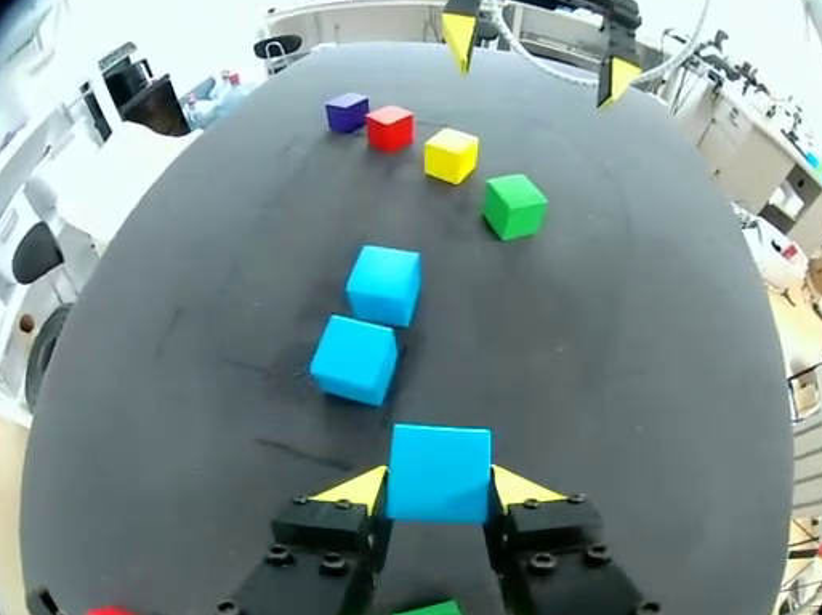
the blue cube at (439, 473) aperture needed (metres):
0.031
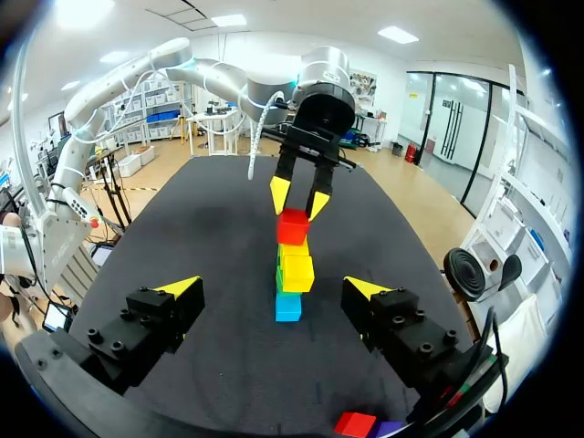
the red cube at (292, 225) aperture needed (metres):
0.034
